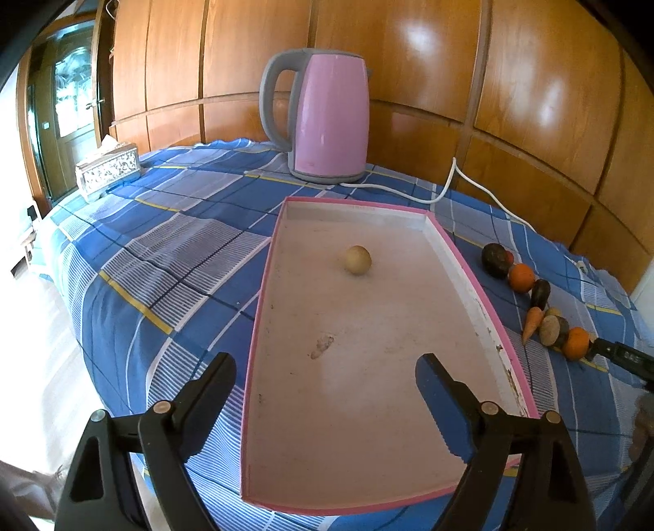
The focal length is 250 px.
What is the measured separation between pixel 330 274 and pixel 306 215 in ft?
0.345

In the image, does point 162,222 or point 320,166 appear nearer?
point 162,222

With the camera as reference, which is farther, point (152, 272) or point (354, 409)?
point (152, 272)

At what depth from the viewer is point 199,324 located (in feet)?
0.601

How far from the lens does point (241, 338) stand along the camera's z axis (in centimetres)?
17.8

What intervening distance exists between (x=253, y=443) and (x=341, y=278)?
16.2 cm

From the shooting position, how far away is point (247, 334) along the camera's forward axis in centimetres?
18.1

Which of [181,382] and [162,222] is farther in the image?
[162,222]

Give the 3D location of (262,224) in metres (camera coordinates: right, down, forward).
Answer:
(-0.080, -0.077, 0.306)

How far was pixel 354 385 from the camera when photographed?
160 mm

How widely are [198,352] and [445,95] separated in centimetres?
61.0

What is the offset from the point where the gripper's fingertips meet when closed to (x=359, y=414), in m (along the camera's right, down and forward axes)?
(0.022, 0.049, 0.014)

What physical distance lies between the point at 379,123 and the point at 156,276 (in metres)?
0.535

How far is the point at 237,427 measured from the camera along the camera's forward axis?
0.136 m

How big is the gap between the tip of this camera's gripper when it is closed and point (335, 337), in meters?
0.058

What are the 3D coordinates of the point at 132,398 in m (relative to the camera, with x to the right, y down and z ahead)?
(-0.158, 0.094, 0.145)

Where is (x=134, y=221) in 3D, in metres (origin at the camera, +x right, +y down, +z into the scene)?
(-0.303, -0.101, 0.306)

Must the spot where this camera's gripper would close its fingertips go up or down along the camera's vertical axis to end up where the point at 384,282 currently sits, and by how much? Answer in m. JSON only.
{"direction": "up", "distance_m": 0.037}

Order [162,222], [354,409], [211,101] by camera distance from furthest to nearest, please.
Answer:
[211,101] → [162,222] → [354,409]

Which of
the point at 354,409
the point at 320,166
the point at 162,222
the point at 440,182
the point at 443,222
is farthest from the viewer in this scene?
the point at 440,182

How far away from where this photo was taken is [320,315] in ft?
0.665

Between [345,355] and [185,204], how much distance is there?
34.6 cm

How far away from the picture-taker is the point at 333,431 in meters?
0.135

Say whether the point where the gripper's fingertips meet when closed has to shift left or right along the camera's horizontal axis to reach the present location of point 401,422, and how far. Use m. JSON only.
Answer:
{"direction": "right", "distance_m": 0.050}

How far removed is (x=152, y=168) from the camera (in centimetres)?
51.3

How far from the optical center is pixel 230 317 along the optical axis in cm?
19.1

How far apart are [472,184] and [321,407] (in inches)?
19.63
